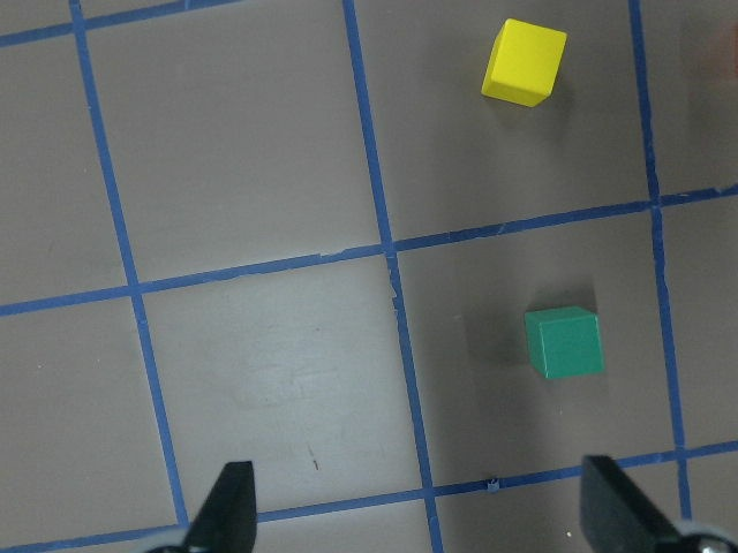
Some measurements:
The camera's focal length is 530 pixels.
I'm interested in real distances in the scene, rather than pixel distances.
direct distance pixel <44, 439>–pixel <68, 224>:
21 centimetres
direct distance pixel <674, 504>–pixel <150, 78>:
62 centimetres
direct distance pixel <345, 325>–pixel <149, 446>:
22 centimetres
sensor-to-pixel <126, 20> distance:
47 centimetres
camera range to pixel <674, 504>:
51 centimetres
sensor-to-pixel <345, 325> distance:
49 centimetres
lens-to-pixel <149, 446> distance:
51 centimetres
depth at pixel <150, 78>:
47 centimetres
